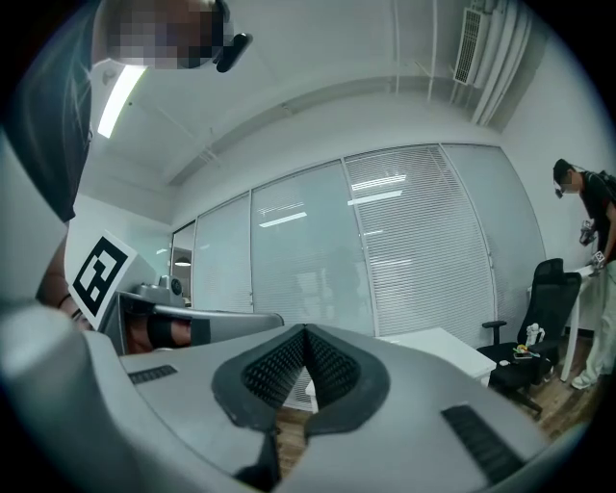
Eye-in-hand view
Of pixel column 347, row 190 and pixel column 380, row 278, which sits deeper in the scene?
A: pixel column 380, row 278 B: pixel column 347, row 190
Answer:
B
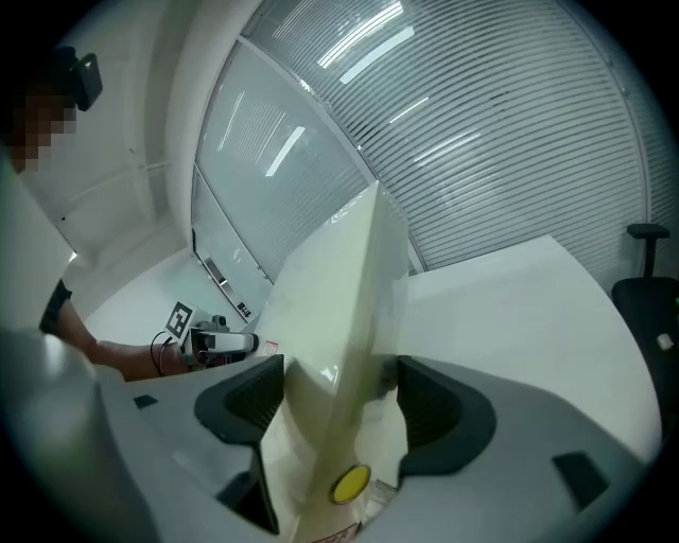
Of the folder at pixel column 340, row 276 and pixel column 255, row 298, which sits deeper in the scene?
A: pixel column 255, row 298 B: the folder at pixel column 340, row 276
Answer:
A
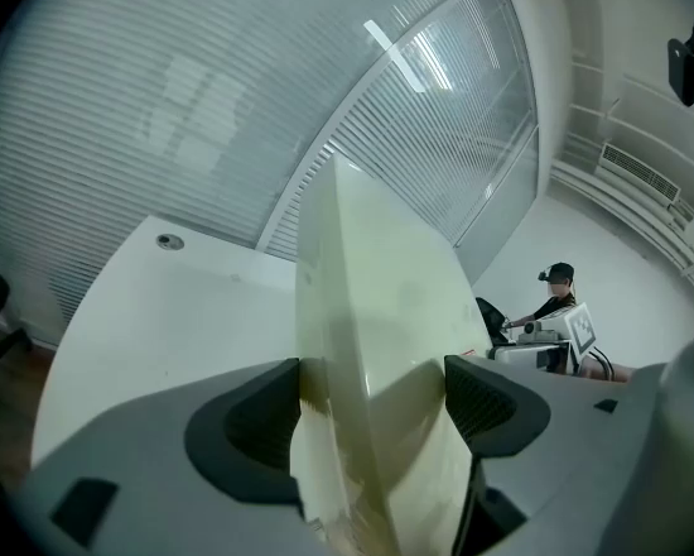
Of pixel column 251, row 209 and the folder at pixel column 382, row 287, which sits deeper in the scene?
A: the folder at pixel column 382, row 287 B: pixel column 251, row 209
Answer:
B
